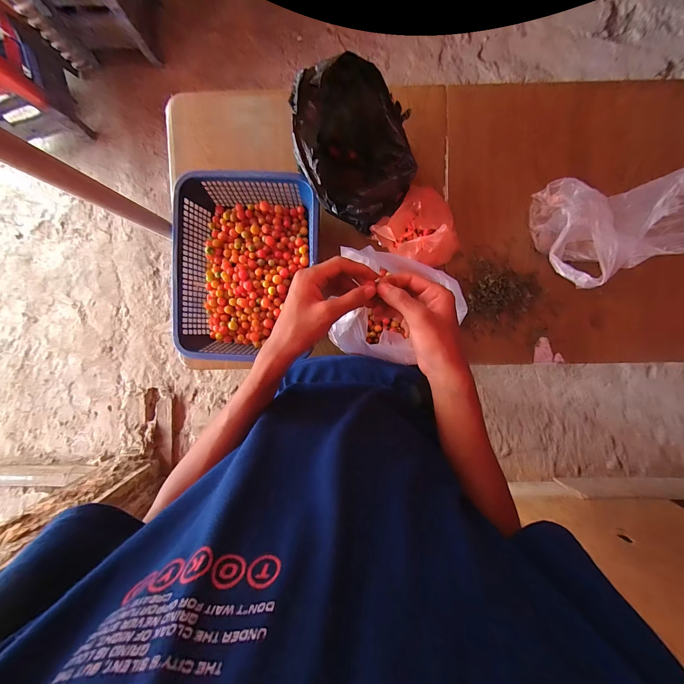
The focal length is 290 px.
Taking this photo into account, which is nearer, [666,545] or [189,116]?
[189,116]

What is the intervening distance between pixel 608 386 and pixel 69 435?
8.686 feet

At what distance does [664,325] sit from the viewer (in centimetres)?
62.8

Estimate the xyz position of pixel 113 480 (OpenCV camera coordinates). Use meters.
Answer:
(-0.903, 0.546, 1.138)

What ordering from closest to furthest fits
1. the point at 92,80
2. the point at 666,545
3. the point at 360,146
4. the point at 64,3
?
the point at 360,146
the point at 666,545
the point at 64,3
the point at 92,80

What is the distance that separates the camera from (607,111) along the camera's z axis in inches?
24.49

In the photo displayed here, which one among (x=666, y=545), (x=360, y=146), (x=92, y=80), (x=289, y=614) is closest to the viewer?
(x=289, y=614)

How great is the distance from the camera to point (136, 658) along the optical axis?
122mm

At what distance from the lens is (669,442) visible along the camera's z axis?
144.0 centimetres

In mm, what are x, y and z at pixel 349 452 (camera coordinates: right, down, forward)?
(7, 99, 257)

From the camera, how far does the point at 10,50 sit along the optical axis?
3.599ft

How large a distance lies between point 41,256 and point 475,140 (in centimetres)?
189.6

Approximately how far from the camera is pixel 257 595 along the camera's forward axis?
5.65 inches

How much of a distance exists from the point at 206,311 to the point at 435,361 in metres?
0.524

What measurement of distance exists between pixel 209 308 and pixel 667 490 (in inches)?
77.65

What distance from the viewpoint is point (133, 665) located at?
120 millimetres

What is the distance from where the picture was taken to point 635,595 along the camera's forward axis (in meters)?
0.885

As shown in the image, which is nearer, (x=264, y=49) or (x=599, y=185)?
(x=599, y=185)

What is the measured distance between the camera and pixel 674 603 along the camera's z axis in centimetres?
82.9

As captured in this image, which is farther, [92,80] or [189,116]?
[92,80]

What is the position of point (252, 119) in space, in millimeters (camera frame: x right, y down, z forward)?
(-204, -506, 654)

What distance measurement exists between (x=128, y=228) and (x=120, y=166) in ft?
1.003

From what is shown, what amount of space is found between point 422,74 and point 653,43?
45.77 inches
